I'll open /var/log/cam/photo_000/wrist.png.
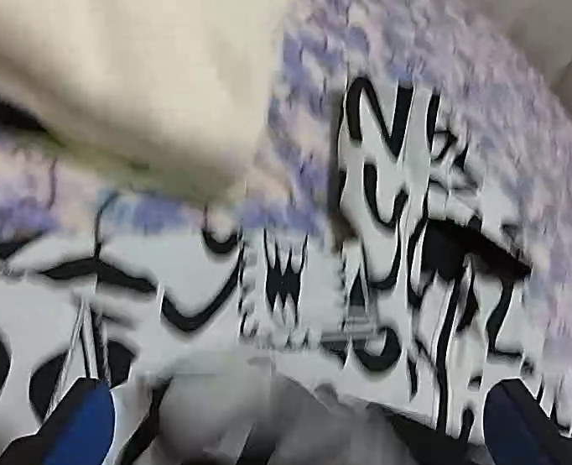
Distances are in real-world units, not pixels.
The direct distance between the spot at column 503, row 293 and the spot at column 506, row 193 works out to 22.1 cm.
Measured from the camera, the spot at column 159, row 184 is 32.3 cm away.
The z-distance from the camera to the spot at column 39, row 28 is 24.0 cm.
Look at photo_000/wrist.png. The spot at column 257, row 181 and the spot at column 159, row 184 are 9.0 cm apart.
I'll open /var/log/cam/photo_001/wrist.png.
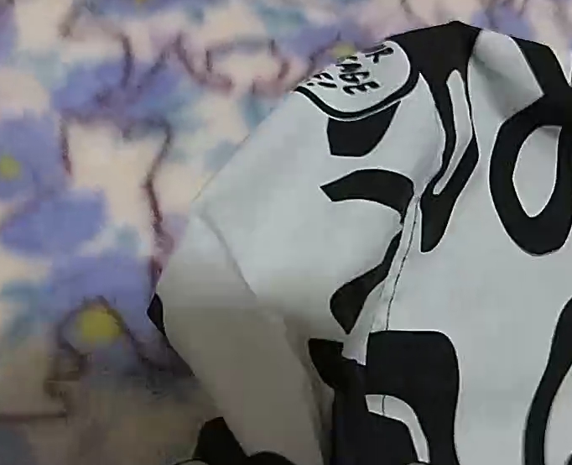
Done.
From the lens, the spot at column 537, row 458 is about 12.0 cm away.
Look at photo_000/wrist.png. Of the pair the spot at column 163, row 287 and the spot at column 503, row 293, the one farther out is the spot at column 503, row 293.
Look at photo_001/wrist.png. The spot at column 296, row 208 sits 11.2 cm from the camera.
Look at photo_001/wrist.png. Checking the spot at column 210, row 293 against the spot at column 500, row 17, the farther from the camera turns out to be the spot at column 500, row 17.
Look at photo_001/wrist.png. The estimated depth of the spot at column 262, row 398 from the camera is 8.9 cm.
